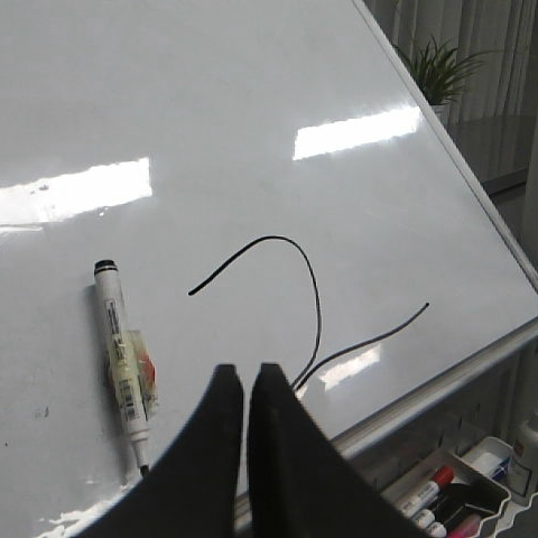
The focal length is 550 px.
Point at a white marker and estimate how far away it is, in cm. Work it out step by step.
Position in the image: (123, 358)
Opposite edges: (110, 370), (137, 365)
Size in pixels = sqrt((137 - 110)**2 + (370 - 365)**2) = 27 px
True size ~ 1.7 cm
Distance from the camera = focal length * true size / size in pixels = 550 * 1.7 / 27 = 34.6 cm
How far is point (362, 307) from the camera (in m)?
0.481
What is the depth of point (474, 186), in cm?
66.6
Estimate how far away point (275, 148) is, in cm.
51.8
